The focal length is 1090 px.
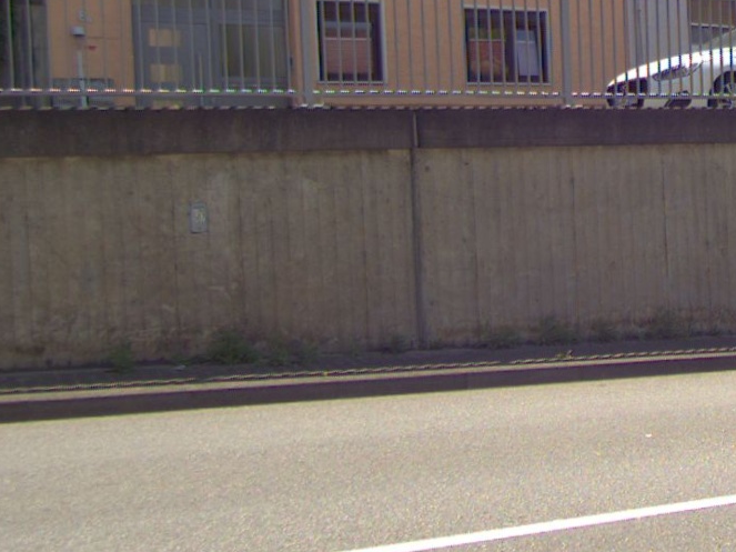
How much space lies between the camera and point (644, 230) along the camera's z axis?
10323mm

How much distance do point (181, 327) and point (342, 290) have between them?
4.19 ft

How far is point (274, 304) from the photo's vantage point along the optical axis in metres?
9.29

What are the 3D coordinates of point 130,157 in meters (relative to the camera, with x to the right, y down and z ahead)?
(-1.75, -0.88, 8.93)

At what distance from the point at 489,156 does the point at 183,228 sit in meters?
2.65

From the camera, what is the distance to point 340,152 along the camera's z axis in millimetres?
9395

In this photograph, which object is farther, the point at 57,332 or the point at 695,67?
the point at 695,67

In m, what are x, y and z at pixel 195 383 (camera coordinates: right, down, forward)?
(-1.13, 0.70, 8.12)

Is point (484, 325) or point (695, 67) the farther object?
point (695, 67)

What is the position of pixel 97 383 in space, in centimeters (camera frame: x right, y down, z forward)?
(-177, 69, 813)

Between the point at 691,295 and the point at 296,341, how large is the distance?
12.8 feet

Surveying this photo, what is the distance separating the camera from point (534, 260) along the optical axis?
9.98 metres

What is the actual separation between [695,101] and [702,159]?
137cm

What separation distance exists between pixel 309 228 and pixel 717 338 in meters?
3.87

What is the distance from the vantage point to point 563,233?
1004 centimetres

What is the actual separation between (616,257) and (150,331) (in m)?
4.18

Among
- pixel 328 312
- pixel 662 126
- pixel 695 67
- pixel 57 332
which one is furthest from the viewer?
pixel 695 67

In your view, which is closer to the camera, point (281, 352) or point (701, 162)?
point (281, 352)

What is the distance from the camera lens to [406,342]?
9.62 meters

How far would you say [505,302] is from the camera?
9914 mm

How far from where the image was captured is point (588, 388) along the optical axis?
842 cm

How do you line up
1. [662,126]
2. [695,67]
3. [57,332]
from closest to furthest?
[57,332] < [662,126] < [695,67]

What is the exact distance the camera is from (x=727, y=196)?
417 inches
